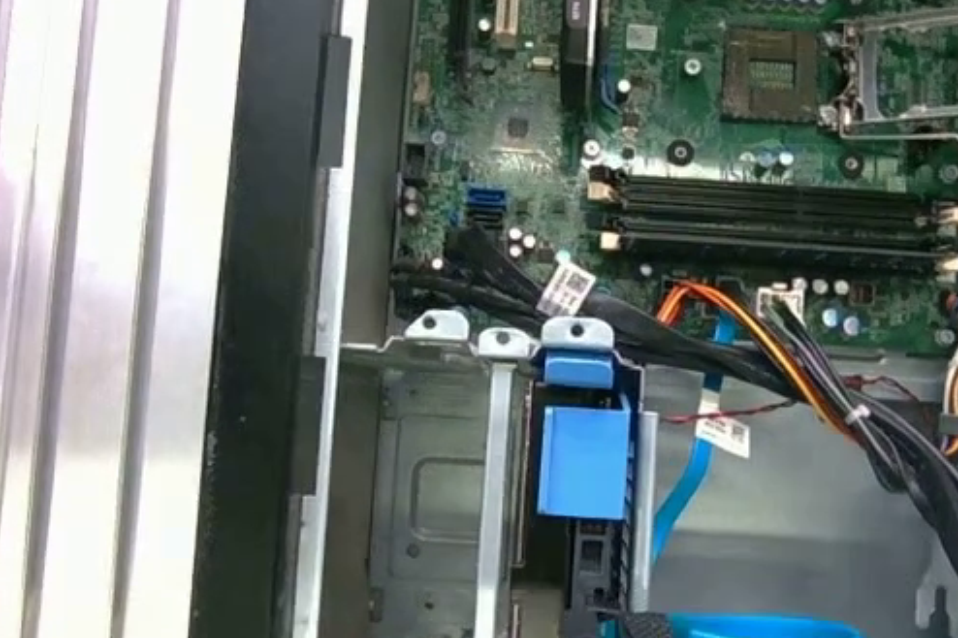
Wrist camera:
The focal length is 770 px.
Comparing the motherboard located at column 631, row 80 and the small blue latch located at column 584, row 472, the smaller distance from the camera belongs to the small blue latch.
